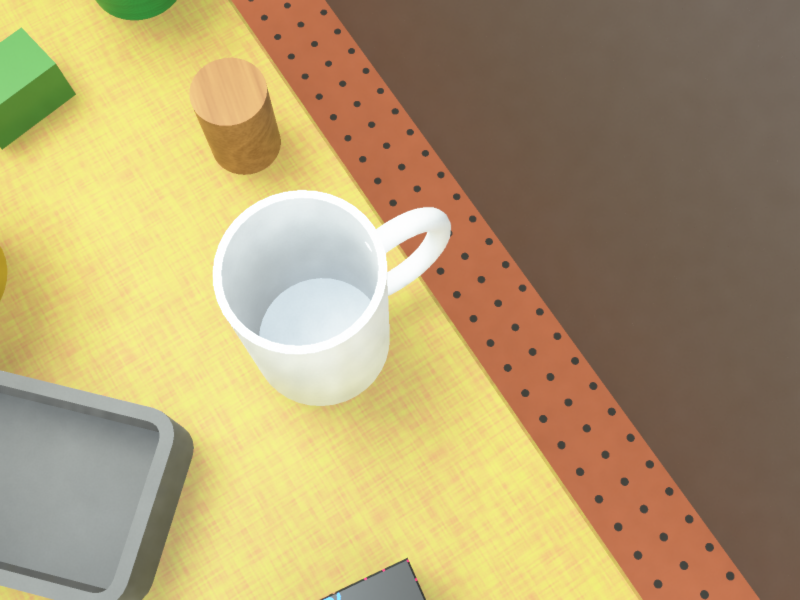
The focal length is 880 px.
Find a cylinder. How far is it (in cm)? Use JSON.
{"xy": [236, 115], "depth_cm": 40.1}
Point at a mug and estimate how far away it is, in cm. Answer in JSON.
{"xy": [318, 289], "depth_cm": 42.3}
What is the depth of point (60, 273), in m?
0.430
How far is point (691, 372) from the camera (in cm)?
85.7
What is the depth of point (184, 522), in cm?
39.3
